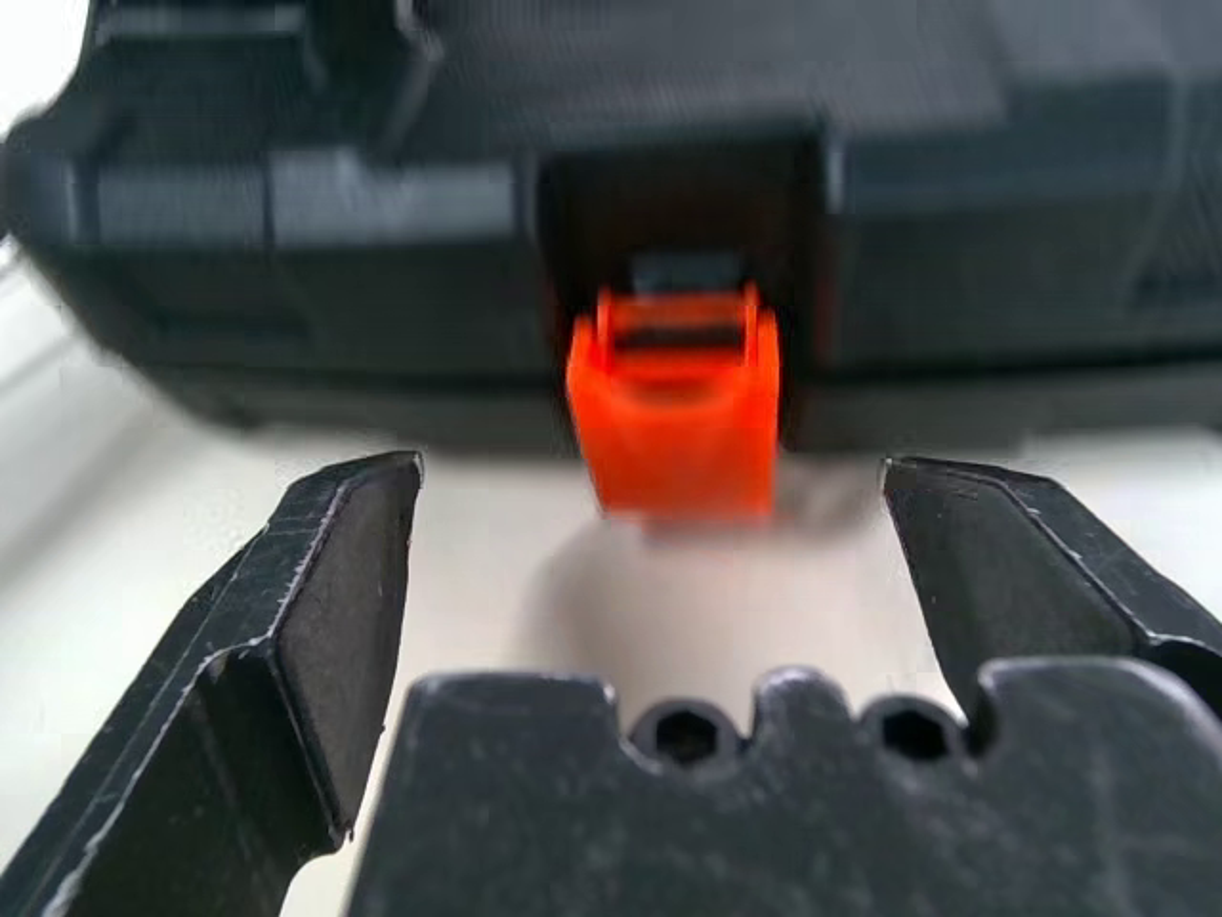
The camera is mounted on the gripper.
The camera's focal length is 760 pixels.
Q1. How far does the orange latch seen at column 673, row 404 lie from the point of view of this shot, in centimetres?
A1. 9.5 cm

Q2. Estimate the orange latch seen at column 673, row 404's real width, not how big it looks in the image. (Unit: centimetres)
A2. 2.6 cm

